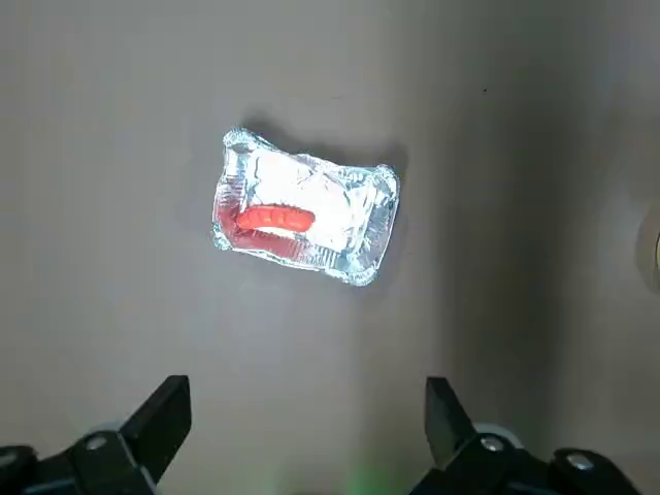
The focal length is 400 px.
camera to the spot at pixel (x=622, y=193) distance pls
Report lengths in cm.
approximately 52.5 centimeters
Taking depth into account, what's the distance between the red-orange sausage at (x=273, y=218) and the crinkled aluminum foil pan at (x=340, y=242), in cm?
approximately 9.5 centimeters
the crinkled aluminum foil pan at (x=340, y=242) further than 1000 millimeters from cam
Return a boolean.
false
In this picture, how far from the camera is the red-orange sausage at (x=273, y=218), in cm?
approximately 53.1 centimeters
